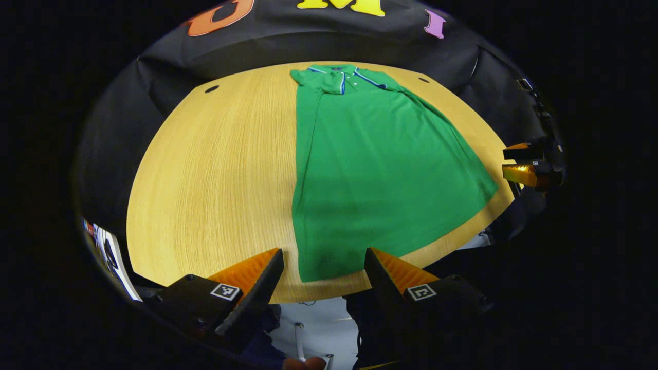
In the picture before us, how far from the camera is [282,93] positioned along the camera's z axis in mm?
304

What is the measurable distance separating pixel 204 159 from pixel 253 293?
24.6 cm

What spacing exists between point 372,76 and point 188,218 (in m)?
0.581

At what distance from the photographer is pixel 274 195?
191mm

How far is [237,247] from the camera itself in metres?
0.158

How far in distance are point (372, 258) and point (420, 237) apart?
8.9cm

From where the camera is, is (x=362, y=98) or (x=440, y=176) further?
(x=362, y=98)

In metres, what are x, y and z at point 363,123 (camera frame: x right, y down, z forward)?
(0.061, -0.128, 0.256)

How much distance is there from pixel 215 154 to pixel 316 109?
19.8 centimetres

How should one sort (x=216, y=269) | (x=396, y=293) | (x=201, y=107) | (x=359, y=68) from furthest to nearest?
(x=359, y=68), (x=201, y=107), (x=216, y=269), (x=396, y=293)

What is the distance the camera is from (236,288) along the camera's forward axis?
0.213 ft

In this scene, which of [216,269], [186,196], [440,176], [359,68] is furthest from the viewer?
[359,68]

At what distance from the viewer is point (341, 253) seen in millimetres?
161

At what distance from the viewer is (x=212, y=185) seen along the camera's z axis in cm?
19.1

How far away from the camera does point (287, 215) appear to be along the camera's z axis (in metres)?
0.181

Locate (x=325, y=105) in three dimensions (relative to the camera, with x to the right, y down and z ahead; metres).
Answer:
(-0.004, -0.182, 0.277)

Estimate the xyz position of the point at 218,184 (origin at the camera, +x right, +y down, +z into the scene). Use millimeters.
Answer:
(-150, -7, 192)

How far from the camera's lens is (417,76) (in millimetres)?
500

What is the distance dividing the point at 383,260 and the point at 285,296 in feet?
0.371

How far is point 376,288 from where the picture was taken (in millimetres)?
100

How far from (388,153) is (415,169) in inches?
1.92

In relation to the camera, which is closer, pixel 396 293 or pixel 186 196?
pixel 396 293

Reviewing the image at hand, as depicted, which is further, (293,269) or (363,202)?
(363,202)
